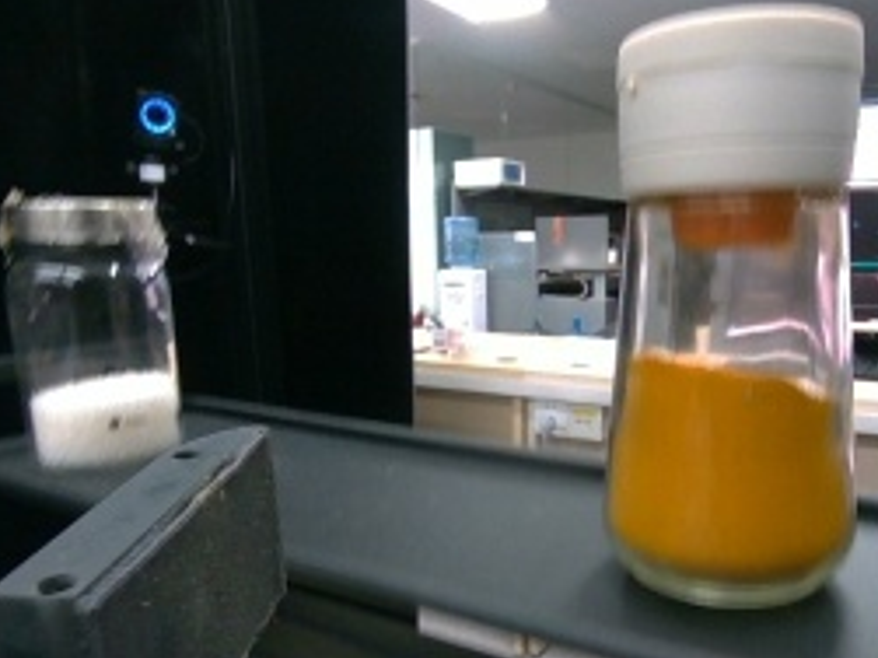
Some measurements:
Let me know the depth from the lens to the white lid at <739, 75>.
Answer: about 15.3 cm
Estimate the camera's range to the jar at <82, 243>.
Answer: about 27.2 cm
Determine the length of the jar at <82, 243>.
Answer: about 9.6 cm
